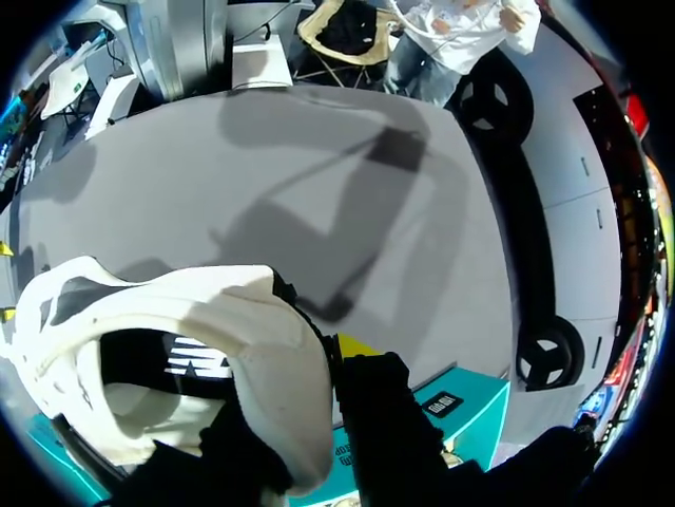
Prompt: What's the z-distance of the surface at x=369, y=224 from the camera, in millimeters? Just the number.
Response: 348

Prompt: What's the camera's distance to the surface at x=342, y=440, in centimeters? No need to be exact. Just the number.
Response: 24

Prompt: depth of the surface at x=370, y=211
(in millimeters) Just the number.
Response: 351

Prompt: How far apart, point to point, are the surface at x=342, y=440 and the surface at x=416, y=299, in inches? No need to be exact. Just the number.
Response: 10

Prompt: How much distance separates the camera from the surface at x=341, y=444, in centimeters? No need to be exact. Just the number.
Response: 23

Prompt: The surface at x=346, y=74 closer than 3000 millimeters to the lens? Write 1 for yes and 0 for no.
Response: 1

